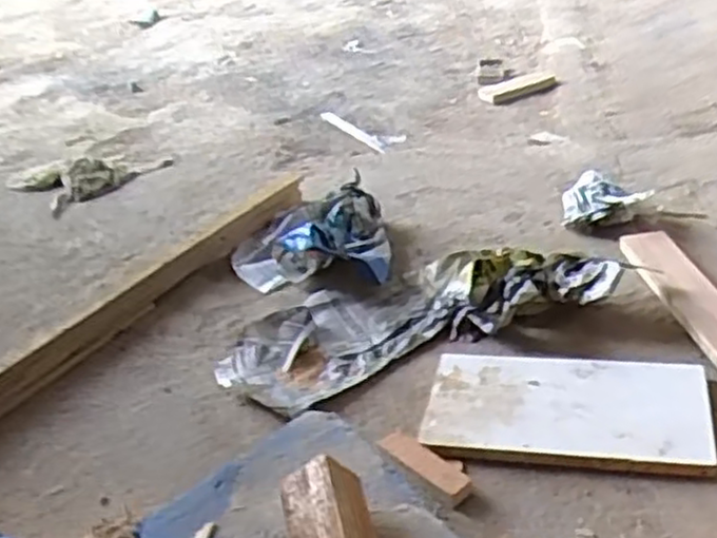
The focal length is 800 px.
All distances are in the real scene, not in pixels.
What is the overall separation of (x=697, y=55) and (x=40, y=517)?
4.855ft

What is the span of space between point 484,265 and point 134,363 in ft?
1.392

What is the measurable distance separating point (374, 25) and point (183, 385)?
1.361 metres

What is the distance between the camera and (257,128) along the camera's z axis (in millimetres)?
1588

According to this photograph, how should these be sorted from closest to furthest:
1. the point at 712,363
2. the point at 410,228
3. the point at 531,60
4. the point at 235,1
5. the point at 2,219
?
the point at 712,363 → the point at 410,228 → the point at 2,219 → the point at 531,60 → the point at 235,1

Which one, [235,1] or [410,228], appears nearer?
[410,228]

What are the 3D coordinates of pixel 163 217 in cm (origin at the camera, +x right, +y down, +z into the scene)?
(-29.4, -7.6, 124.3)

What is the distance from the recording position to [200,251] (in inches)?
42.61

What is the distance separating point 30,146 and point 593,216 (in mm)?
1096

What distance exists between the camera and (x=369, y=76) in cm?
173.9

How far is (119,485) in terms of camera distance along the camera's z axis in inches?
30.99

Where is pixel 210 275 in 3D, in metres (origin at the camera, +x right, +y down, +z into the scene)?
(-0.195, 0.010, 1.076)

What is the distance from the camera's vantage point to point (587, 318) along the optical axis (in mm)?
896

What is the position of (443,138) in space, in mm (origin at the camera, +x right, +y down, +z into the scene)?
(152, -231, 1430)

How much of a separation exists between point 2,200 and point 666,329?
1041 mm

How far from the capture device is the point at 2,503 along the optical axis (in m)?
0.792

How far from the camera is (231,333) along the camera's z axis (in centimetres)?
96.4

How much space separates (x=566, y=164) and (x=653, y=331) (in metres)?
0.414

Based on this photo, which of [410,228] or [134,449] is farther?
[410,228]

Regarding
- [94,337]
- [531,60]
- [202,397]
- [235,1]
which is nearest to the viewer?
[202,397]

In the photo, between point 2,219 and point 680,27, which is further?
point 680,27

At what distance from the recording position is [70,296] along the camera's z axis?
3.583 feet

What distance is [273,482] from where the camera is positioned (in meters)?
0.655
